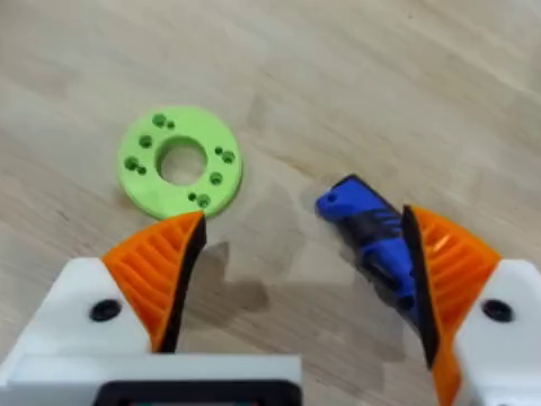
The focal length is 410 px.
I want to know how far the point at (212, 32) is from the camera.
Approximately 0.353 m.
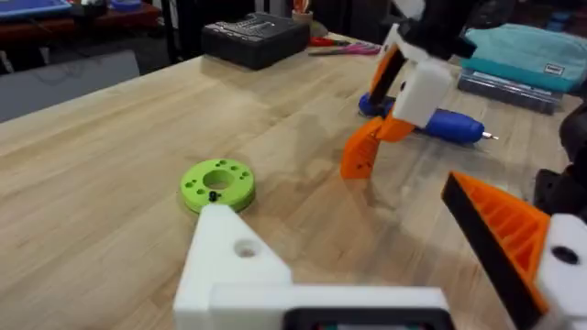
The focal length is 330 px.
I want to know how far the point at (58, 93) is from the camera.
Approximately 1.324 m.
